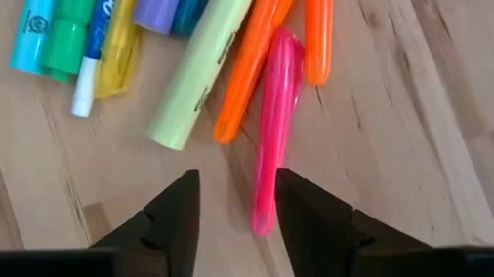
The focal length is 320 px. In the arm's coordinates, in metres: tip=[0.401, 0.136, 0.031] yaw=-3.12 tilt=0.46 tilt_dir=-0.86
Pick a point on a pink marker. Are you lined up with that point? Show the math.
Pink marker: pixel (272, 127)
Going straight down, the gripper lands at: (257, 169)
Offset right in the image ≈ 0.007 m
Offset up in the image ≈ 0.018 m
Image right, in the arm's axes = (cos(yaw), sin(yaw)) = (cos(-3.12), sin(-3.12)) = (-1.000, -0.022)
Image up, in the arm's axes = (-sin(yaw), cos(yaw)) = (0.022, -1.000)
Move = offset right * image right + offset up * image up = 0.007 * (-1.000, -0.022) + 0.018 * (0.022, -1.000) = (-0.007, -0.018) m
Goal = tip + move = (0.401, 0.136) + (-0.007, -0.018) = (0.394, 0.118) m
Distance to move = sqrt((-0.007)^2 + (-0.018)^2) = 0.019 m
Lined up (within 0.02 m)? 0.019 < 0.02, so yes
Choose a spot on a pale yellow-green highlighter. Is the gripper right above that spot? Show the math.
Pale yellow-green highlighter: pixel (207, 49)
Going straight down, the gripper lands at: (257, 169)
Offset right in the image ≈ -0.020 m
Offset up in the image ≈ 0.051 m
Image right, in the arm's axes = (cos(yaw), sin(yaw)) = (cos(-3.12), sin(-3.12)) = (-1.000, -0.022)
Image up, in the arm's axes = (-sin(yaw), cos(yaw)) = (0.022, -1.000)
Move = offset right * image right + offset up * image up = -0.020 * (-1.000, -0.022) + 0.051 * (0.022, -1.000) = (0.021, -0.051) m
Goal = tip + move = (0.401, 0.136) + (0.021, -0.051) = (0.422, 0.085) m
Distance to move = sqrt(0.021^2 + (-0.051)^2) = 0.055 m
Lined up (within 0.02 m)? 0.055 >= 0.02, so no
